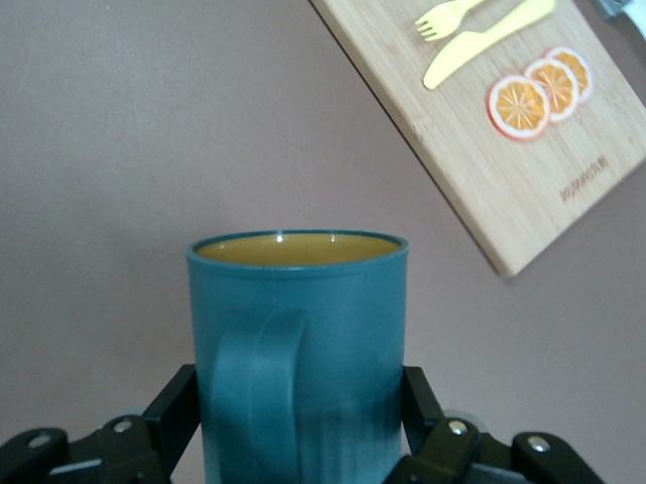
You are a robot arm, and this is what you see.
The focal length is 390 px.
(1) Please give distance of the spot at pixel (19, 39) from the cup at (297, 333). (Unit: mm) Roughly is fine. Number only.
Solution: 303
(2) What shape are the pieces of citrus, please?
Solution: Round, flat slices
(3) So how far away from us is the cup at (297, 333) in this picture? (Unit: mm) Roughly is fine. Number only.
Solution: 100
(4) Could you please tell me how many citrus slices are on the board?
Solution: There are three citrus slices on the board.
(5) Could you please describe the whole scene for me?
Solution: A blue mug with a yellow interior sits between the black jaws of a gripper, with its handle facing the camera. Behind it, on a plain greyish surface, is a light wooden board holding a yellow fork, a yellow knife and some orange slices. Part of another object shows at the top right corner.
